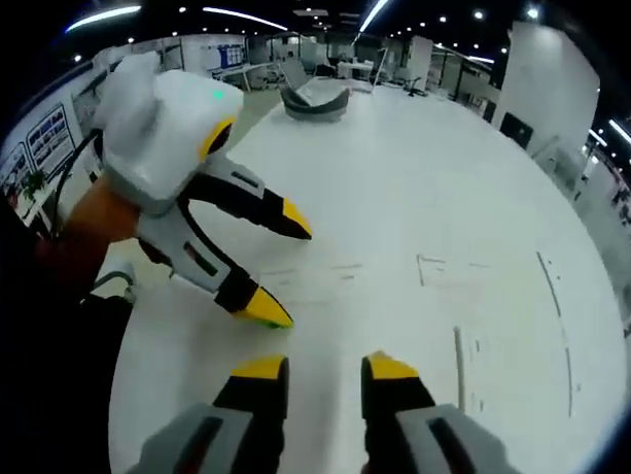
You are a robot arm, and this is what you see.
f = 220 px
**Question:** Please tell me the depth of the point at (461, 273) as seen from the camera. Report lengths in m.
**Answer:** 0.206 metres or so.

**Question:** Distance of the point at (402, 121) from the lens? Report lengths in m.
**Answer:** I'd say 0.560 metres.

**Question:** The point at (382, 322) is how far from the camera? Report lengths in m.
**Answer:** The camera is 0.174 metres from the point at (382, 322).

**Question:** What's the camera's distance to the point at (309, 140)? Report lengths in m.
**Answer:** The depth is 0.411 metres.

